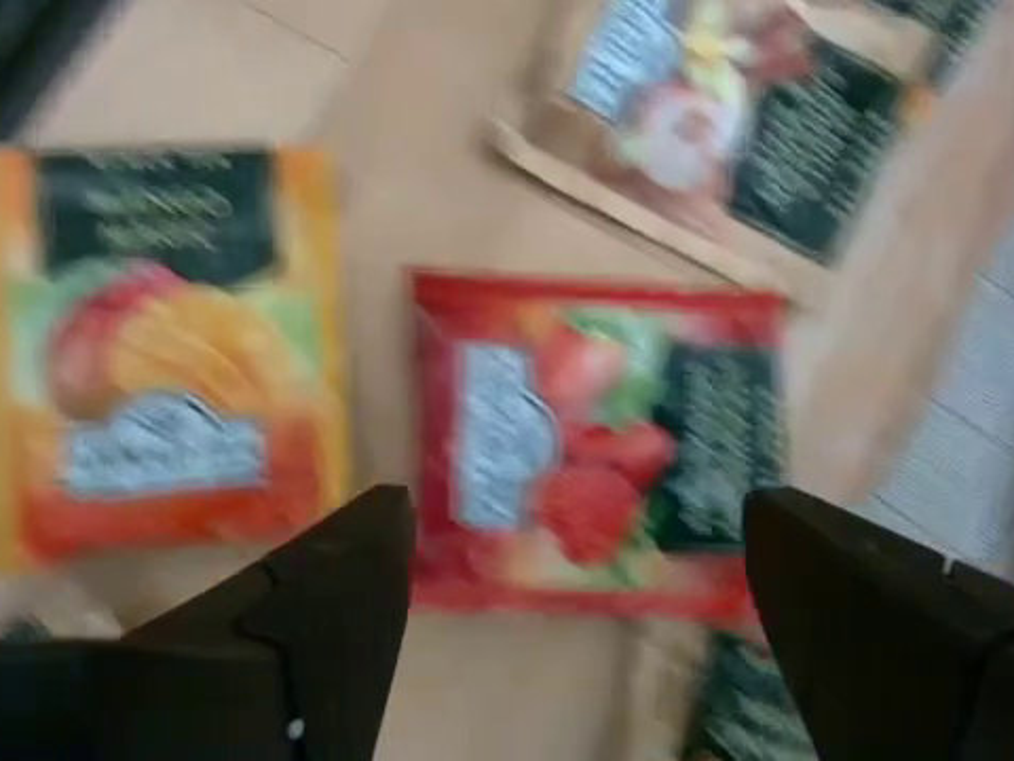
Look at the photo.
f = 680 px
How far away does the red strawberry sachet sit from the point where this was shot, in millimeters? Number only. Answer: 135
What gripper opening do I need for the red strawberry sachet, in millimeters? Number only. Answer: 72
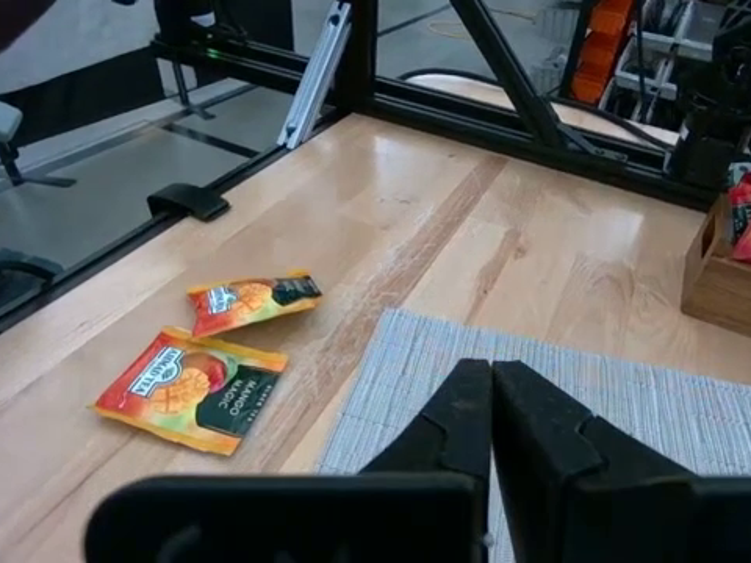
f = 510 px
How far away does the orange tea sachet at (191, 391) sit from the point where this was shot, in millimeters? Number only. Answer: 259
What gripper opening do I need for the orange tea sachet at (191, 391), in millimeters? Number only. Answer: 73
